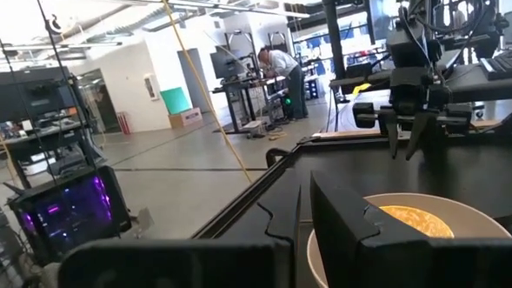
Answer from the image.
Suppose you stand behind the camera facing the same way. Which shoulder, right or left, is the smaller yellow dish at column 414, row 217 farther from?
a. right
b. left
b
Suppose I mirror this picture across its horizontal axis. Would the smaller yellow dish at column 414, row 217 then appear on the left or right?
a. left
b. right
b
